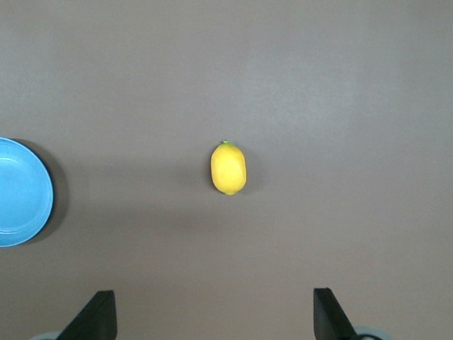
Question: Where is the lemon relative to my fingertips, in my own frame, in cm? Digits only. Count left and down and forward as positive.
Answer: +0.0, -1.4, +38.9

